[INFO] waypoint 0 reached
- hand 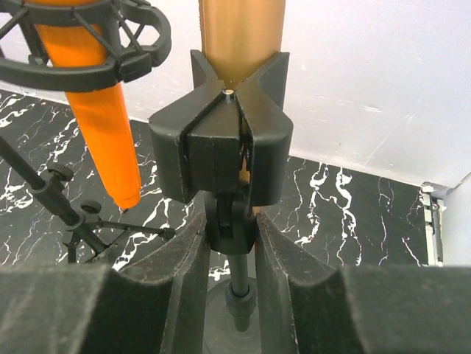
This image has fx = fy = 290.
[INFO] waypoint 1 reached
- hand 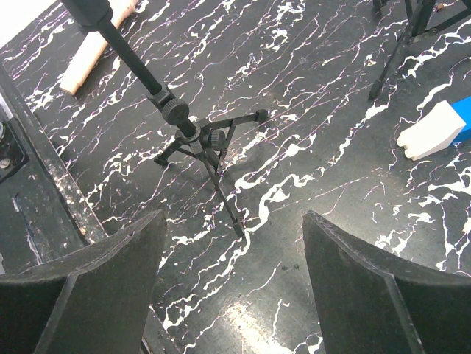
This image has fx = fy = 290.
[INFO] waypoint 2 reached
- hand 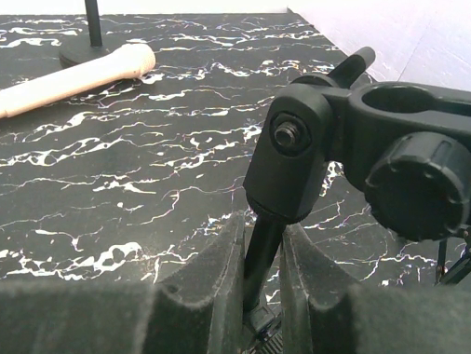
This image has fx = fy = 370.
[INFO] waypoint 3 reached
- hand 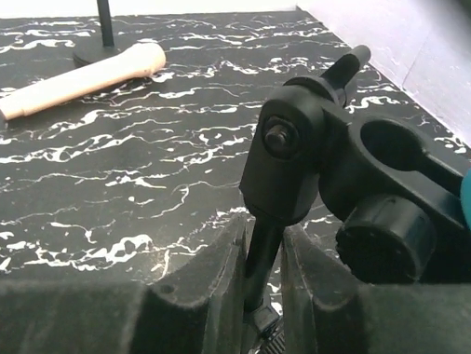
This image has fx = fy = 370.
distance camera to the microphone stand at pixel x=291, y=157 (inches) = 4.2
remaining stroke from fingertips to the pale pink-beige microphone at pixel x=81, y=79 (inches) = 13.2
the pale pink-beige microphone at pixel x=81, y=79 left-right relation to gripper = left
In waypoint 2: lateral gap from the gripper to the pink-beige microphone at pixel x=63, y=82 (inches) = left 10.4
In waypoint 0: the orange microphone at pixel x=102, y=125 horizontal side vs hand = left
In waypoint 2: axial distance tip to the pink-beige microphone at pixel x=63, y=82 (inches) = 12.4
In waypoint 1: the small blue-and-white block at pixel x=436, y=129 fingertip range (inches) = 10.2
